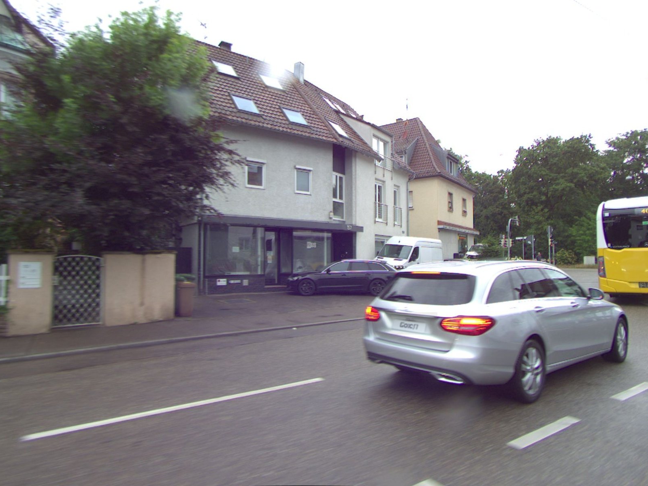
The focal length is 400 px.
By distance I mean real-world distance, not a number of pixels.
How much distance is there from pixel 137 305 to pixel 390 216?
17857mm

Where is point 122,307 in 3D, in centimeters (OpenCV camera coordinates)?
(-494, 152, 954)

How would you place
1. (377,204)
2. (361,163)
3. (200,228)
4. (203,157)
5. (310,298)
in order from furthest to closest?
(377,204), (361,163), (200,228), (310,298), (203,157)

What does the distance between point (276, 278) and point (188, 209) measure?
916 centimetres

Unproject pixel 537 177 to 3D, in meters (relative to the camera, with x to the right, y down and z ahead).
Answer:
(32.23, -9.42, 61.93)

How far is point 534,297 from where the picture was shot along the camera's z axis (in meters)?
4.86

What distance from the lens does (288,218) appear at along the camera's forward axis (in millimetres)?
17695

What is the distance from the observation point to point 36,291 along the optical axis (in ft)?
27.8

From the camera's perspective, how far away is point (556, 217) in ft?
196

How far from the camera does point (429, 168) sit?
32.1 metres

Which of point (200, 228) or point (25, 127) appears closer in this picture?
point (25, 127)

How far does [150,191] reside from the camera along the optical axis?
28.0ft

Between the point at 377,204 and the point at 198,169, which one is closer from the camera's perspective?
the point at 198,169

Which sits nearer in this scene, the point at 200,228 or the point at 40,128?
the point at 40,128

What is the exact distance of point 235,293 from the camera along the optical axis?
15.5 meters

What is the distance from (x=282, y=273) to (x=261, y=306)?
629 centimetres

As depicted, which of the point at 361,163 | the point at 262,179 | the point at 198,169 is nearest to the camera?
the point at 198,169

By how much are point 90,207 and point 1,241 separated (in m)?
3.27

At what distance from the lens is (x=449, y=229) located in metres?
34.5

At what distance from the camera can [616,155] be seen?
78655mm

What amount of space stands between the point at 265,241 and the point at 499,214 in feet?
174

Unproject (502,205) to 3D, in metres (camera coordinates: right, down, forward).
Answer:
(28.23, -5.78, 64.65)

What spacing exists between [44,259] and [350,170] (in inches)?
605
